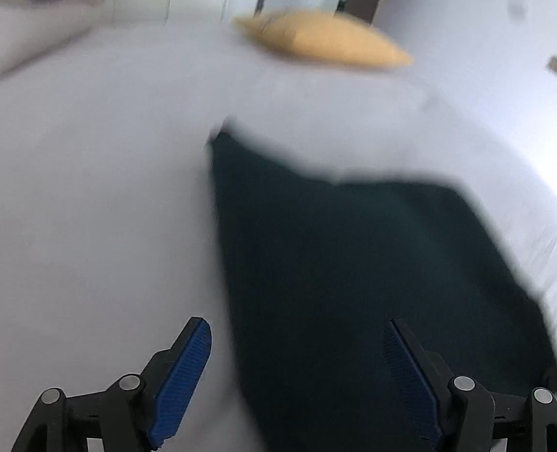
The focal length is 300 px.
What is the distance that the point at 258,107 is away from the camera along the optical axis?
0.381m

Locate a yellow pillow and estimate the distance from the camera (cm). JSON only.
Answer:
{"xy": [325, 42], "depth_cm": 60.6}

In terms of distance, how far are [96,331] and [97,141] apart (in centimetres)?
20.8

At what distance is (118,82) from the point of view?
0.399m

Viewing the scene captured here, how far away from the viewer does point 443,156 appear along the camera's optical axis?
16.37 inches

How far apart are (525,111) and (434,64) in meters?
0.837

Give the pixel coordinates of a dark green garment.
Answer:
(354,301)

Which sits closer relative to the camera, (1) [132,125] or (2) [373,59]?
(1) [132,125]

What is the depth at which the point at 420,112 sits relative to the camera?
548 mm

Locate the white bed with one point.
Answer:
(64, 233)

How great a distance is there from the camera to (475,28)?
1.447m

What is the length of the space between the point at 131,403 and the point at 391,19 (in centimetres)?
295.7

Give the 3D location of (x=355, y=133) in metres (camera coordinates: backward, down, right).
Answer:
(-0.386, -0.127, 0.102)

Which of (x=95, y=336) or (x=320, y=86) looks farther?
(x=320, y=86)

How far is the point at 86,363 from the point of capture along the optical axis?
144mm

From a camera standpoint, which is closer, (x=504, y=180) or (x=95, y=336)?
(x=95, y=336)

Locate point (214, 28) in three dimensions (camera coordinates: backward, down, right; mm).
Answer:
(-852, -671, -224)

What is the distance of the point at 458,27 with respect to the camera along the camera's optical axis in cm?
157.2

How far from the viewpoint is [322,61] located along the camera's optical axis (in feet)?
2.151

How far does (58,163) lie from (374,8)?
2.864 metres
